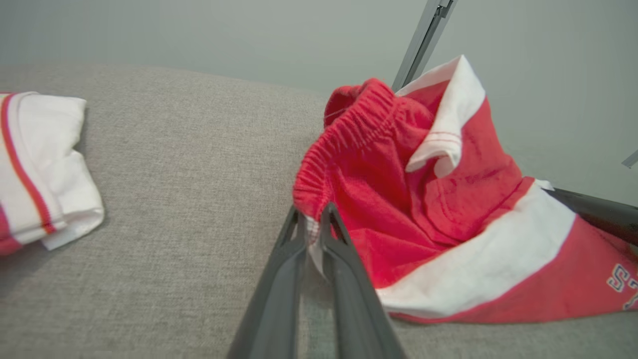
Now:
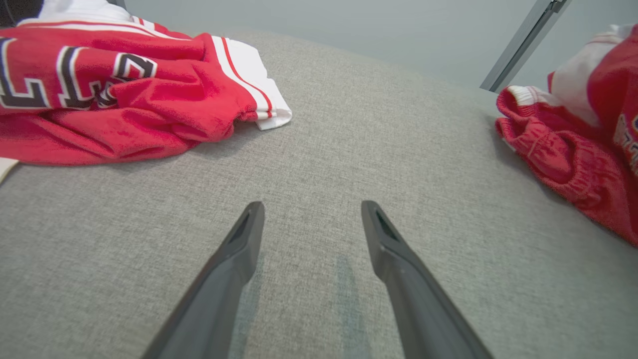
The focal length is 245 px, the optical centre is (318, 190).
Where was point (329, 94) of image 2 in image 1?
[187, 154]
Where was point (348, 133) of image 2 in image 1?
[207, 218]
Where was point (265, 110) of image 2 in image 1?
[37, 226]
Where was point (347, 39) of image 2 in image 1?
[246, 60]
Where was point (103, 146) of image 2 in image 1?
out of view
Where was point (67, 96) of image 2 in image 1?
out of view
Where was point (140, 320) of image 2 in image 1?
out of view
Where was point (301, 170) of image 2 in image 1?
[111, 320]
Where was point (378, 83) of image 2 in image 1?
[263, 121]
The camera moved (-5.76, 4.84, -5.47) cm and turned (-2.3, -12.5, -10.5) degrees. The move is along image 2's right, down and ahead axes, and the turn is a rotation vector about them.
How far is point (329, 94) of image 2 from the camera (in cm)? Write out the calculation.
Match in image 1: (187, 154)
Lens distortion: small
Corrected for the turn = (187, 154) rotated by (2.3, 12.5, 10.5) degrees = (257, 130)
Shift in x = 257 − 329 = -72 px
Pixels from centre = 257 − 318 = -61 px
Depth = (focal length × move right − pixels from centre × move ahead) / shift = (245 × (-5.76) − (-61) × (-5.47)) / (-72) = (-1411.2 − 333.67) / (-72) = -1744.87 / (-72) = 24.2 cm
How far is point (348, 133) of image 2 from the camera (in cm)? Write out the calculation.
Match in image 1: (207, 218)
Lens distortion: small
Corrected for the turn = (207, 218) rotated by (2.3, 12.5, 10.5) degrees = (264, 192)
Shift in x = 264 − 348 = -84 px
Pixels from centre = 264 − 318 = -54 px
Depth = (focal length × move right − pixels from centre × move ahead) / shift = (245 × (-5.76) − (-54) × (-5.47)) / (-84) = (-1411.2 − 295.38) / (-84) = -1706.58 / (-84) = 20.3 cm
